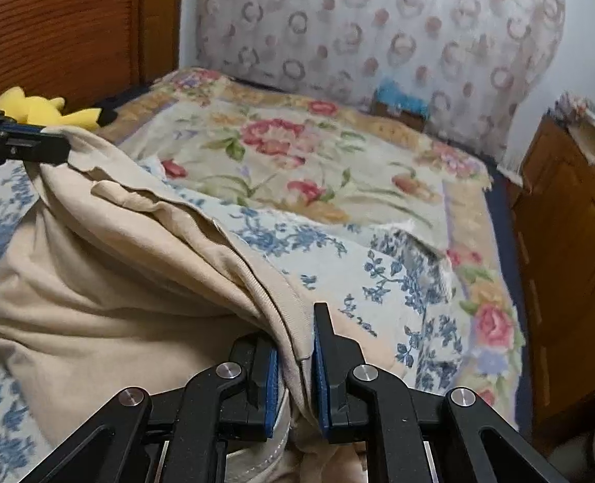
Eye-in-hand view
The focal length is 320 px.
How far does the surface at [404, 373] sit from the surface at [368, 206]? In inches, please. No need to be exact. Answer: approx. 25 inches
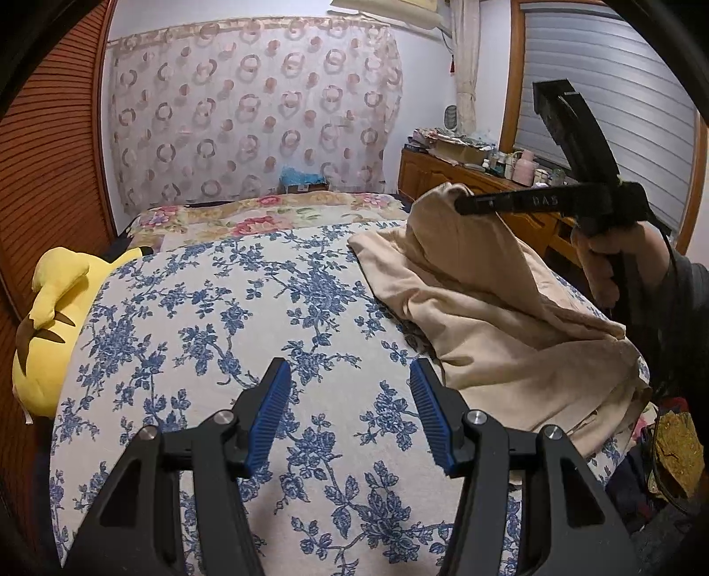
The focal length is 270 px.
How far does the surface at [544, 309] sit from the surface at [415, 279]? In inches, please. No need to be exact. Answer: approx. 5 inches
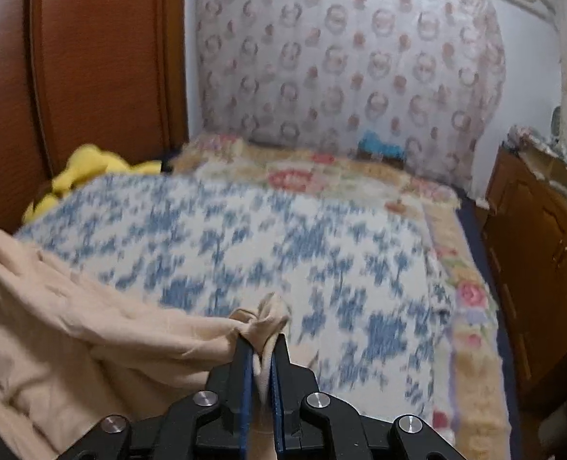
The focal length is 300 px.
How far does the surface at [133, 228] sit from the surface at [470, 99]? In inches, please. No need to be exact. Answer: approx. 84 inches
